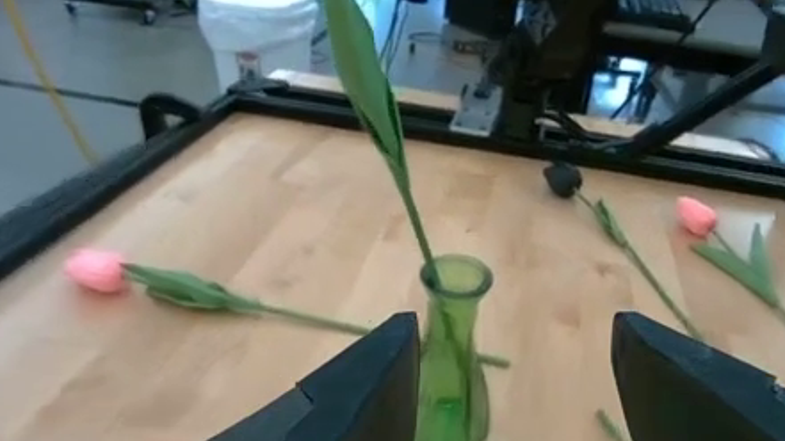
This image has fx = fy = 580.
The distance separating the thin green stem @ 611,429 from the fingertips is 30 cm.
Depth-wise, along the approach, the green vase @ 453,413 lies in front of the fingers by 18 cm.
In the plane normal to the approach direction, the tool must move to align with the green vase @ 453,413 by 2 cm to the left and 15 cm down.
